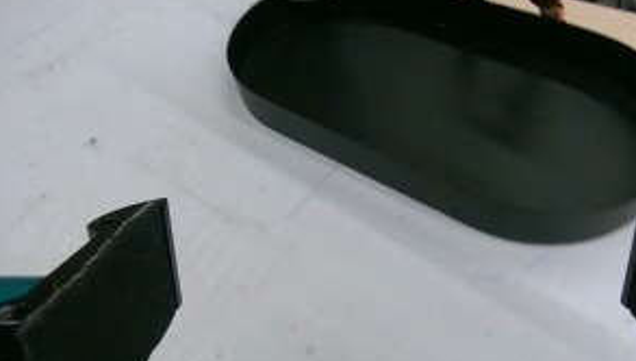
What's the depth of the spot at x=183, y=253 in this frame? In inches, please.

10.6

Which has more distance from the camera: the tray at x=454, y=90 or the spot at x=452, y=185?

tray at x=454, y=90

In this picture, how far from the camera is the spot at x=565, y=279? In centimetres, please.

22.5

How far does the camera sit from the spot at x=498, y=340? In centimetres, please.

21.2

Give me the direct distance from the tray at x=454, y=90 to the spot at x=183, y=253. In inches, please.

8.0

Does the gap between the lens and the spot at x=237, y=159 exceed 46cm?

Nope.

